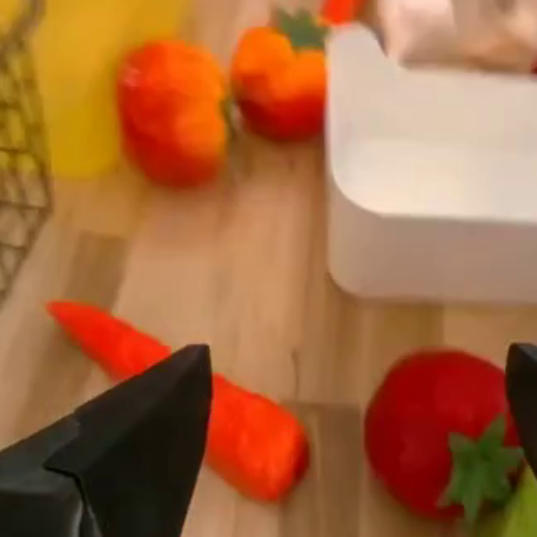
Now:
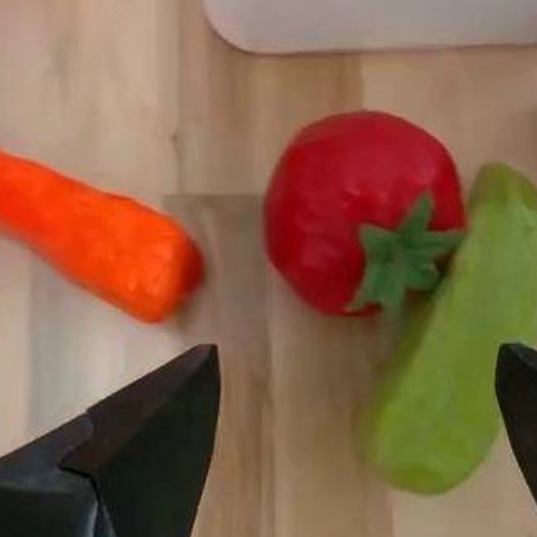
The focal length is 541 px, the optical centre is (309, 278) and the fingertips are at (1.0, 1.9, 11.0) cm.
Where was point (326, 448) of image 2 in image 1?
out of view
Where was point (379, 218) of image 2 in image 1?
[464, 432]
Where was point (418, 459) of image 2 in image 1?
out of view
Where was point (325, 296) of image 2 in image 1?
[417, 493]
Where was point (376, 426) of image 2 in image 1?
out of view
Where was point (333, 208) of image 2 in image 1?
[427, 420]
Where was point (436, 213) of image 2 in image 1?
[509, 433]
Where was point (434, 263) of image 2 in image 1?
[507, 478]
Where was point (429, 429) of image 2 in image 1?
out of view
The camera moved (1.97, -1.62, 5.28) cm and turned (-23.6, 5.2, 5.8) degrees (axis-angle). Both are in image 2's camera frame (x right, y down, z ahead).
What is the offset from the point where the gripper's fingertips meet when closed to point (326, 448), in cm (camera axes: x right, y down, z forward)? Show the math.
Same point in image 1: out of view, so can't triangulate
Depth: about 20.3 cm
Right of the camera = (x - centre x) * depth / focal length = (326 - 309) * 20.3 / 541 = 0.6 cm
Down from the camera = (y - centre y) * depth / focal length = (448 - 278) * 20.3 / 541 = 6.4 cm
From the fingertips = (right, down, depth) - fingertips = (0.6, 6.4, 20.3) - (1.0, 1.9, 11.0) = (-0.4, 4.5, 9.3) cm
Between the fingers? no
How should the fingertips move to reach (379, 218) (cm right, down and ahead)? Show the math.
Same point in image 1: (464, 432)
Lens distortion: small
With the camera's turn undone = (464, 432) rotated by (23.6, -5.2, -5.8) degrees = (411, 191)
Disparity in x = 411 - 379 = 32 px
Pixels from centre = 411 - 309 = 102 px
Depth = (focal length * move right - pixels from centre * move ahead) / disparity = (541 * 1.97 - 102 * 5.28) / 32 = (1065.77 - 538.56) / 32 = 527.21 / 32 = 16.5 cm
Right of the camera = (x - centre x) * depth / focal length = (379 - 309) * 16.5 / 541 = 2.1 cm
Down from the camera = (y - centre y) * depth / focal length = (218 - 278) * 16.5 / 541 = -1.8 cm
From the fingertips = (right, down, depth) - fingertips = (2.1, -1.8, 16.5) - (1.0, 1.9, 11.0) = (1.1, -3.7, 5.5) cm
Between the fingers? no
